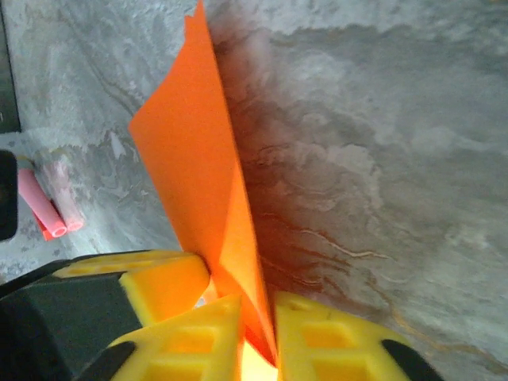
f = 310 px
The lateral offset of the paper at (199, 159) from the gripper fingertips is 0.9 in left.
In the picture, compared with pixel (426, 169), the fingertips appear lower.
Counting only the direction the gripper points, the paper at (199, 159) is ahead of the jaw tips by 1.9 in.
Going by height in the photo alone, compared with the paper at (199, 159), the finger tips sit lower.
